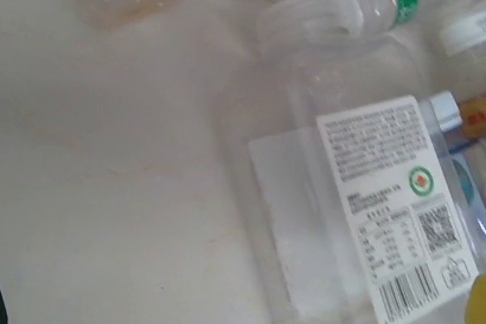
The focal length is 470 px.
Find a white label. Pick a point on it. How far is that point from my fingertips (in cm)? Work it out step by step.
Where the fingertips would meet: at (233, 298), depth ≈ 9.4 cm
White label: at (408, 233), depth ≈ 18.6 cm
Ahead = object depth − fingertip depth = 18.6 − 9.4 = 9.2 cm
Right of the fingertips ≈ 7.2 cm
Down from the fingertips ≈ 0.8 cm
Total distance = √(ahead² + right² + down²) = √(9.2² + 7.2² + 0.8²) = 11.7 cm
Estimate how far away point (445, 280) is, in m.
0.187
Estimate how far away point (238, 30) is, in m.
0.236
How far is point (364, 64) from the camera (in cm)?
20.0
